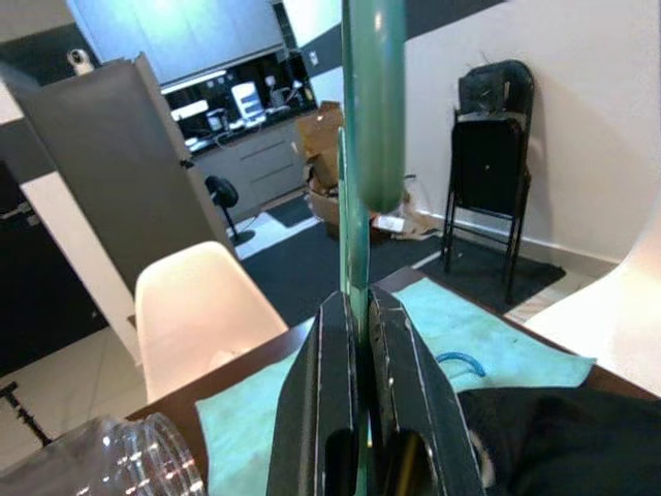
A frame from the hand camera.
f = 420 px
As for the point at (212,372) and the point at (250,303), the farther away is the point at (250,303).
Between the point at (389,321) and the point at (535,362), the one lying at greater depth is the point at (535,362).
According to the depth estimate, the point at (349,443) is 6.7 cm from the camera.
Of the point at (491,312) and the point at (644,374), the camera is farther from the point at (644,374).
